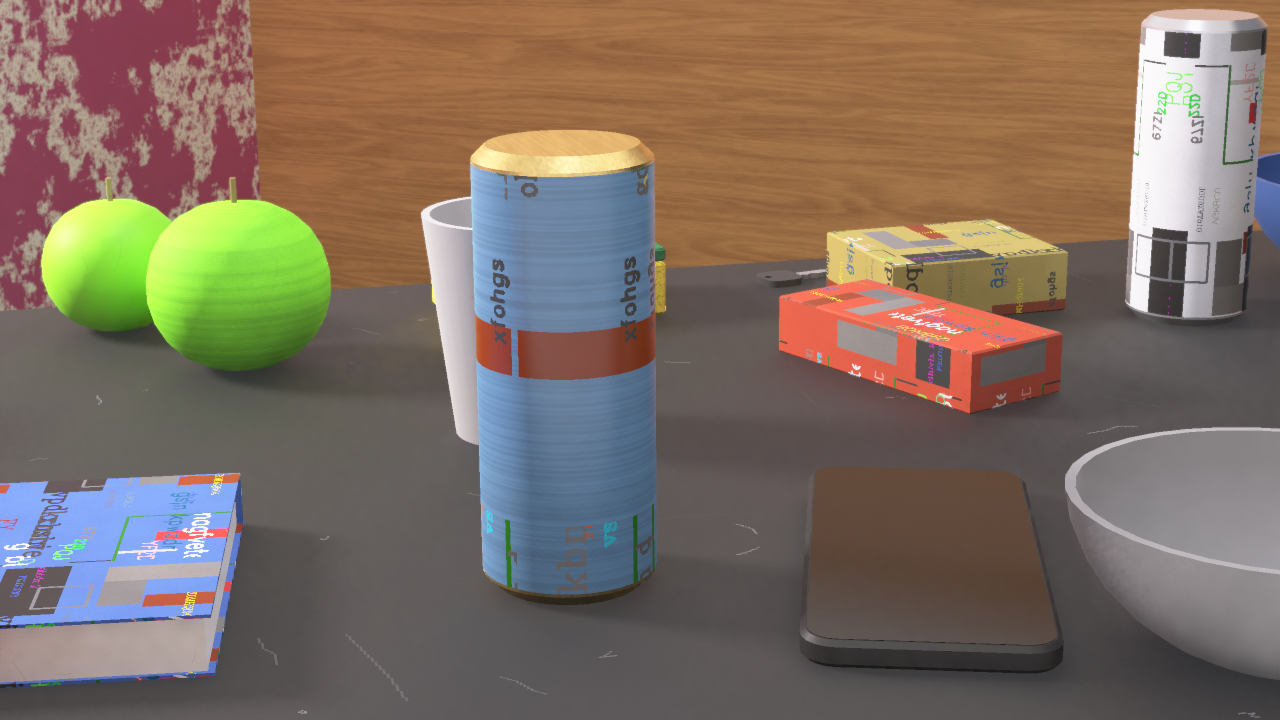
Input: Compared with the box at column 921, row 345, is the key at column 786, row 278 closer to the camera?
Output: no
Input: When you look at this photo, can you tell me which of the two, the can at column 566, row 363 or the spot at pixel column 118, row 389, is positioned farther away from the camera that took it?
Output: the spot at pixel column 118, row 389
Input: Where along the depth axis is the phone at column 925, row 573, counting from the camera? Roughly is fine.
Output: about 60 centimeters
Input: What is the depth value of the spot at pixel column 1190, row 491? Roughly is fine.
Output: about 62 centimeters
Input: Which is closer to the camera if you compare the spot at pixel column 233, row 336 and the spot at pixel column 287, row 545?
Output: the spot at pixel column 287, row 545
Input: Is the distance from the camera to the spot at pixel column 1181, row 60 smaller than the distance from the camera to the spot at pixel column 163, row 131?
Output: yes
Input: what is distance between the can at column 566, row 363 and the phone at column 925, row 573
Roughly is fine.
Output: about 12 centimeters
